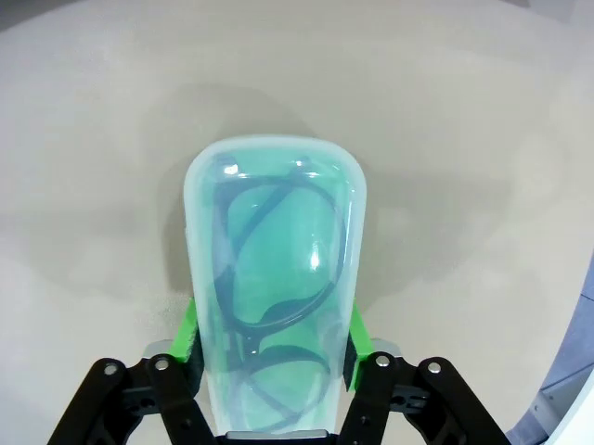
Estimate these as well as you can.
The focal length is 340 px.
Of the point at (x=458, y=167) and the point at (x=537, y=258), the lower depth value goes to the point at (x=458, y=167).
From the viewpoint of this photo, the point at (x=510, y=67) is 12 cm away.
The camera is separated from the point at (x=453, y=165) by 14 cm.
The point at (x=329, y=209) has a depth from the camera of 11 cm.
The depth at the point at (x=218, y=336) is 11 cm.
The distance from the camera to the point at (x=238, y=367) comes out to 12 cm.
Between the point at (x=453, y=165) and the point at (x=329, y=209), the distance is 7 cm.
